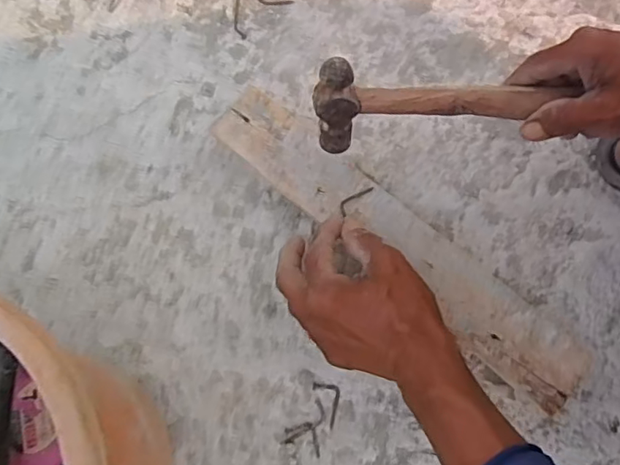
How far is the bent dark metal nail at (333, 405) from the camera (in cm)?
43.7
